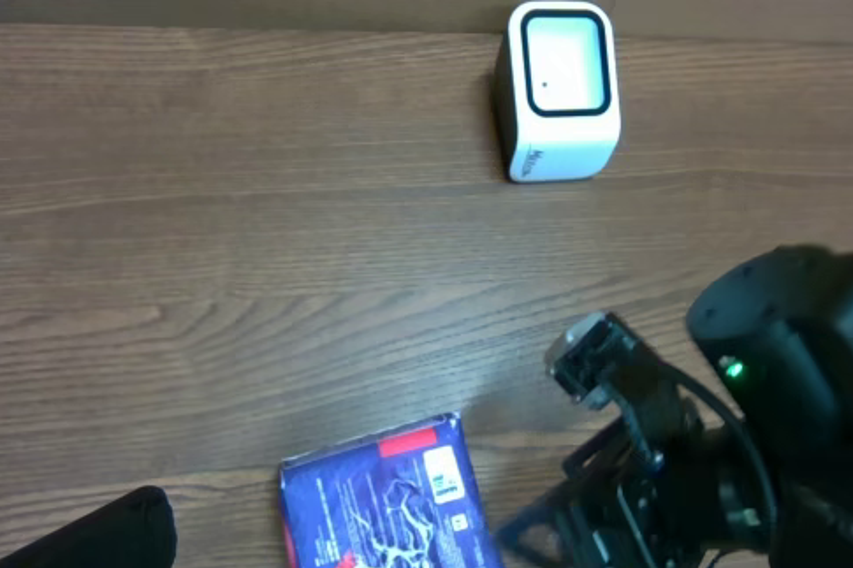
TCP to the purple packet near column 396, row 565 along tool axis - 0.168 m
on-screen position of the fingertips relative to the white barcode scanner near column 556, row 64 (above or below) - below
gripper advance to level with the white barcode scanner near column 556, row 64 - 0.421 m
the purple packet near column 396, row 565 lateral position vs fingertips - 0.040 m left
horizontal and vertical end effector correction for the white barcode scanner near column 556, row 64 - 0.073 m right / 0.055 m up
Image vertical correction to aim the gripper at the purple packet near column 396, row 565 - down
